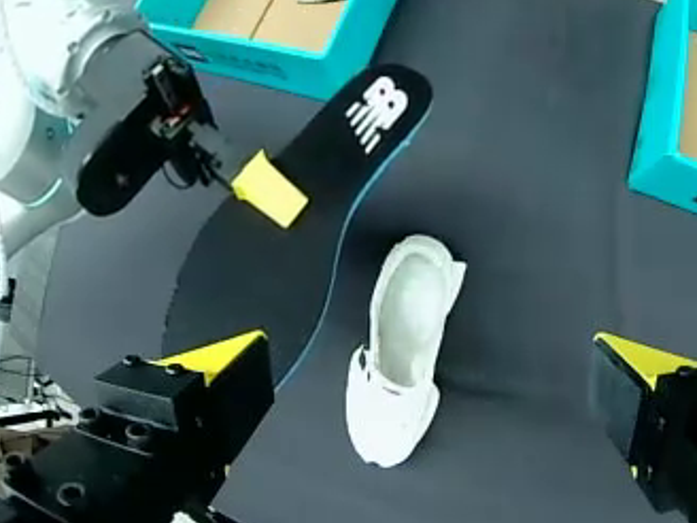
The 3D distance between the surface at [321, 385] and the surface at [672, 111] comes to 549 millimetres.
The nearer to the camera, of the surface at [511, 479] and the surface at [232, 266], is the surface at [232, 266].
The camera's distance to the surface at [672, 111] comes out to 371 millimetres.
